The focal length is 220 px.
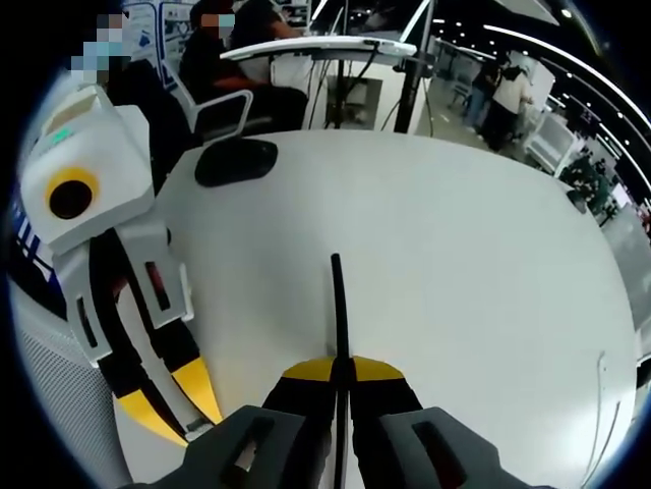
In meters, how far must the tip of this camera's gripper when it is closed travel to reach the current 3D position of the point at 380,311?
0.039

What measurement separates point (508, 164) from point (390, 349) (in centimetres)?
45.7

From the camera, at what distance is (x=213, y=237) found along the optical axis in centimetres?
16.7

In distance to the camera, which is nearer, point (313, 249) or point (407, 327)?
point (407, 327)

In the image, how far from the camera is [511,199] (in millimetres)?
243

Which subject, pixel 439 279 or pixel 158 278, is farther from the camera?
pixel 439 279

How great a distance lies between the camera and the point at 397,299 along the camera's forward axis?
0.149 metres

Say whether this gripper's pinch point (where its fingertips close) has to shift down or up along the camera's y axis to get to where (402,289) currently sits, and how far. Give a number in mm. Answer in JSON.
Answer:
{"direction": "up", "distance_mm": 35}

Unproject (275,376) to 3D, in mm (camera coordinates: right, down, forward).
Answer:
(-37, 76, 114)

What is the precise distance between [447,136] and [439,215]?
106.44 inches

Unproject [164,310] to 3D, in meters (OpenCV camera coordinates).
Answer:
(-0.087, 0.029, 0.081)

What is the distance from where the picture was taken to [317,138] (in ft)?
0.879

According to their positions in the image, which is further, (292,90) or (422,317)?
(292,90)

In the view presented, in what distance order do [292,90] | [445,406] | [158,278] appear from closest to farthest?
[158,278] < [445,406] < [292,90]

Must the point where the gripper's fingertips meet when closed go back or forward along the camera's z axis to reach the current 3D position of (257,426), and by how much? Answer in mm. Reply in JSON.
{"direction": "back", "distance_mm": 82}

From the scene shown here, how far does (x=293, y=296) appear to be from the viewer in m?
0.145

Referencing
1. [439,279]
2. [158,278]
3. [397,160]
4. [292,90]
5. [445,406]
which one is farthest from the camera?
[292,90]

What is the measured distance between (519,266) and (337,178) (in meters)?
0.226

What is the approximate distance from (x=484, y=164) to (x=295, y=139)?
1.049ft

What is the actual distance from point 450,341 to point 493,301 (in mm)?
64

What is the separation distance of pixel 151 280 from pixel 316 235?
12.7cm

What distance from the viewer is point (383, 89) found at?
1.239m

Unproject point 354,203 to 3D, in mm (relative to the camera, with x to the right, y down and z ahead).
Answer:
(18, -47, 198)

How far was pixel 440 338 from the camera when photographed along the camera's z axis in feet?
0.435

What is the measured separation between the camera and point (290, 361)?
0.120 m

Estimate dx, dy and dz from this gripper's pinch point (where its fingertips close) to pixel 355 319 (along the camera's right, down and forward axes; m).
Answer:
(0.009, -0.018, 0.013)

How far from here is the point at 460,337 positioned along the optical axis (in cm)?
13.3
